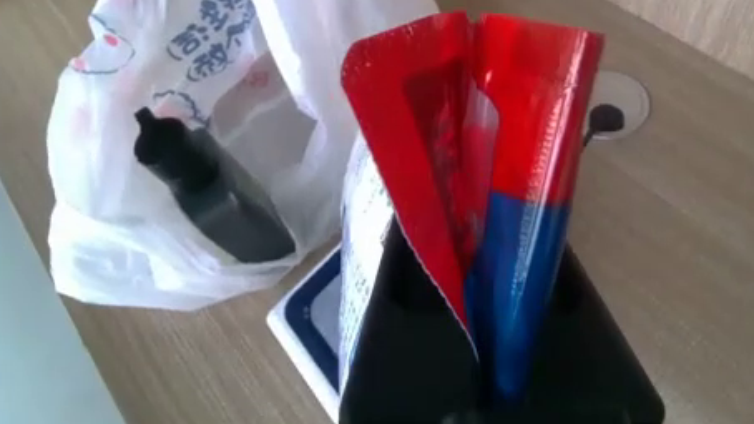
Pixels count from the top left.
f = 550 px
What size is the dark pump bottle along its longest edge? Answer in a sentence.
The object referred to as the dark pump bottle is roughly 12.6cm long.
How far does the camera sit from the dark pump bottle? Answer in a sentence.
In camera coordinates, the dark pump bottle has a depth of 31.1cm.
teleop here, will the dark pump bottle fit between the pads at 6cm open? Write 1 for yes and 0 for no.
1
